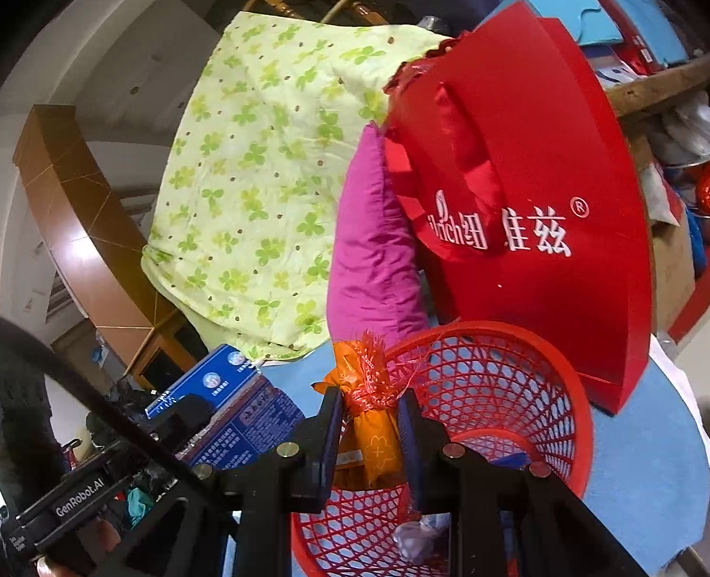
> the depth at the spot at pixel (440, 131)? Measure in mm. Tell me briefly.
About 231 mm.
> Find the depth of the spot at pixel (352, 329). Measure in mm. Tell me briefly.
The depth is 406 mm.
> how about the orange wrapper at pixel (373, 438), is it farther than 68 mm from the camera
Yes
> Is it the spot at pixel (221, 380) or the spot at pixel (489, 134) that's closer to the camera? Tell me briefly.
That would be the spot at pixel (221, 380).
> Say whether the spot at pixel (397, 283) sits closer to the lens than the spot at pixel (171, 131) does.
Yes
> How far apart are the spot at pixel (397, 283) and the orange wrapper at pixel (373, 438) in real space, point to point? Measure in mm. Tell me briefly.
I'd say 284 mm.
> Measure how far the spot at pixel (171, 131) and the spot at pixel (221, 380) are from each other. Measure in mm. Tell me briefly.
I get 4189 mm.
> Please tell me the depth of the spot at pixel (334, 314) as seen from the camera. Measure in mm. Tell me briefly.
461 mm, roughly.
